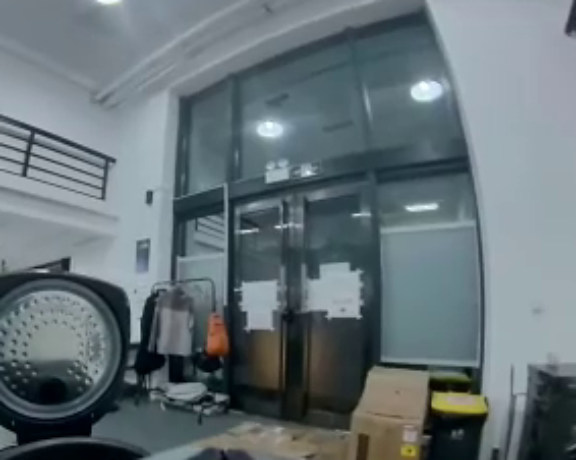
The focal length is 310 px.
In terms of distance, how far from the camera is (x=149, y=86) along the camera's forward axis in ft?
14.278

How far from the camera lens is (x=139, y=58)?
4.143m

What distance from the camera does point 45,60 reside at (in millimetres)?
3550

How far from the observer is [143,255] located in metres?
3.786

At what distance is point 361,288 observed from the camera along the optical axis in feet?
9.459

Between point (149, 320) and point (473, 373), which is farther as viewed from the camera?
point (149, 320)

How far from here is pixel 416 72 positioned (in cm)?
327.1

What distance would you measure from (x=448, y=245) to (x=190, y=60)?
12.982 feet

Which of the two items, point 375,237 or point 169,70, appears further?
point 169,70

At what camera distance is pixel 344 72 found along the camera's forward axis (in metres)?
3.616

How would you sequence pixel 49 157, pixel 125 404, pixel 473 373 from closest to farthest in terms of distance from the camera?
pixel 473 373 → pixel 125 404 → pixel 49 157

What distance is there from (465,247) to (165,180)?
11.757ft

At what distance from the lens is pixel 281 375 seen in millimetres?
2936

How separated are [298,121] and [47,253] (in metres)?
5.314

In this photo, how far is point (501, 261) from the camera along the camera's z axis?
87.61 inches

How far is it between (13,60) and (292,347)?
5321 millimetres

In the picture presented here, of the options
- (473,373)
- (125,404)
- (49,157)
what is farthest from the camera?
(49,157)

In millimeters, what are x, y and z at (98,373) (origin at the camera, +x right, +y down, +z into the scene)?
(-319, 236, 417)

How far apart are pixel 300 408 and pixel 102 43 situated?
535.8 centimetres

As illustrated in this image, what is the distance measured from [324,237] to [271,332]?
113.9 cm

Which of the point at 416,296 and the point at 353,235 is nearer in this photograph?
the point at 416,296

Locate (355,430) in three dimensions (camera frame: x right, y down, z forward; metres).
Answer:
(0.505, 1.311, 1.800)

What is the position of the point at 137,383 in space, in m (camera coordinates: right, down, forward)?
(-1.878, 1.907, 3.228)
